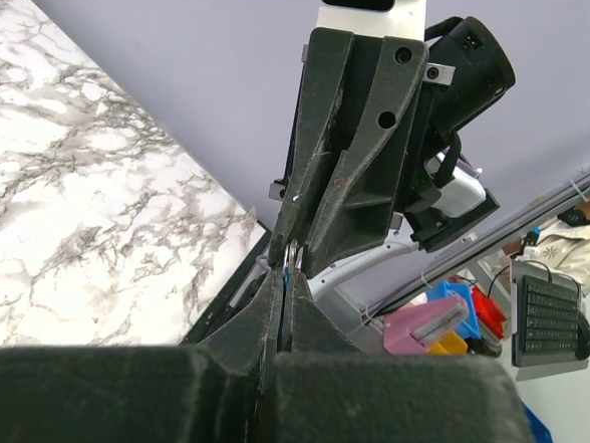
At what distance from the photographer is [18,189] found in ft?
1.821

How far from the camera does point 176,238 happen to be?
0.696 meters

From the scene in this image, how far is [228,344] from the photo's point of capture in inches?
3.18

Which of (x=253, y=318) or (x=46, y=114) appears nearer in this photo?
(x=253, y=318)

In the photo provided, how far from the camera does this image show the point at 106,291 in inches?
21.83

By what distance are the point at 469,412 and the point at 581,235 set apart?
1768 millimetres

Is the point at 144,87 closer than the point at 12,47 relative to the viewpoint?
No

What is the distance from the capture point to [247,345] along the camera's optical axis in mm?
81

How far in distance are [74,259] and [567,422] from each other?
269.6 centimetres

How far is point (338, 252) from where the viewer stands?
0.175 m

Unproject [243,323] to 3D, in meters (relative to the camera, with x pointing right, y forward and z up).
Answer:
(-0.012, 0.094, -0.025)

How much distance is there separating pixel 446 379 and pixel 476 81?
0.262 meters

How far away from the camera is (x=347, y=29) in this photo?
20.2cm

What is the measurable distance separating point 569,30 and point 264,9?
0.503 metres

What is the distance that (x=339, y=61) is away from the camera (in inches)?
7.43

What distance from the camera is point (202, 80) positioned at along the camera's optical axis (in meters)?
0.819

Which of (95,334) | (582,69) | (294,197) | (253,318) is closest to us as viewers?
(253,318)

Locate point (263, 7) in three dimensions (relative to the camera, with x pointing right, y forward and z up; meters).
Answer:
(-0.057, 0.718, 0.387)

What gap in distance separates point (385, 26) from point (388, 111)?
0.054 m

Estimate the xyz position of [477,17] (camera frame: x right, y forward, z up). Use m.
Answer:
(0.293, 0.627, 0.327)

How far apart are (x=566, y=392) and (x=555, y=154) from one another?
2.293m

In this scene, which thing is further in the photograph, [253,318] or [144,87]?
[144,87]

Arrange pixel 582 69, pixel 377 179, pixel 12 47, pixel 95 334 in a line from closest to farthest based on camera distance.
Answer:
pixel 377 179, pixel 95 334, pixel 582 69, pixel 12 47
